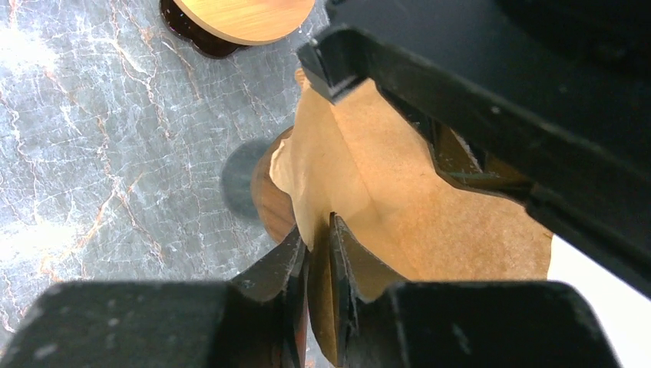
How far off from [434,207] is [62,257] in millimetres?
293

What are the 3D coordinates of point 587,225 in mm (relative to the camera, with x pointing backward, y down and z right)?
(-41, 5, 33)

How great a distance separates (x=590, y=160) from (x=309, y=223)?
0.098m

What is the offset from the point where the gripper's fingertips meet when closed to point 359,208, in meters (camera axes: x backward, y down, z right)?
(-0.009, -0.006, 0.019)

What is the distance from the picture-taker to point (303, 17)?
0.259 metres

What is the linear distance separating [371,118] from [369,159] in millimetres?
19

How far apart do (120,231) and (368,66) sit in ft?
0.997

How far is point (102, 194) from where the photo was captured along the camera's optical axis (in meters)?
0.280

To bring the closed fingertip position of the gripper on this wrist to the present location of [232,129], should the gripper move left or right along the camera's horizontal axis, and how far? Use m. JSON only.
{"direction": "left", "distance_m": 0.090}

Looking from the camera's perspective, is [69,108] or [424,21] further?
[69,108]

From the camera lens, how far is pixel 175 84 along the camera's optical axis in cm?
30.2

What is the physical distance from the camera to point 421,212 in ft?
0.519

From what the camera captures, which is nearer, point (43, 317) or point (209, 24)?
point (43, 317)

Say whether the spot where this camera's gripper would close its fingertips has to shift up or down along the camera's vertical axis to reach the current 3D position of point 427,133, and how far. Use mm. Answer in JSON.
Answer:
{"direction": "up", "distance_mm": 34}

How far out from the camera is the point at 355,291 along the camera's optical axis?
6.7 cm

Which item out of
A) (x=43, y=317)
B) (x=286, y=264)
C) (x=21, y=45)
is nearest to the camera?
(x=43, y=317)

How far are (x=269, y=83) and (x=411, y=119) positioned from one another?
0.269 m

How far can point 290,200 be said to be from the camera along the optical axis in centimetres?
21.0

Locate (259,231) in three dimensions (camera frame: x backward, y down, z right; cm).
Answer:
(-35.1, 4.9, -6.8)

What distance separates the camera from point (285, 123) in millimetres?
359

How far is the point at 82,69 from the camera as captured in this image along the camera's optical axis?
268mm

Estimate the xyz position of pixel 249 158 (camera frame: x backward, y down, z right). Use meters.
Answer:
(-0.341, -0.028, -0.076)

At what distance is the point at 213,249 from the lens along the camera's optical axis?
1.080 ft

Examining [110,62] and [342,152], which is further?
[110,62]

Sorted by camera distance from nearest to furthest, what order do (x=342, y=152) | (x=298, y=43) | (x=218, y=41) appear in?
(x=342, y=152), (x=218, y=41), (x=298, y=43)

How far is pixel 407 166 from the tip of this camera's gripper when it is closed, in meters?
0.047

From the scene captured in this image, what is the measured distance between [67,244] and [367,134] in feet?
0.891
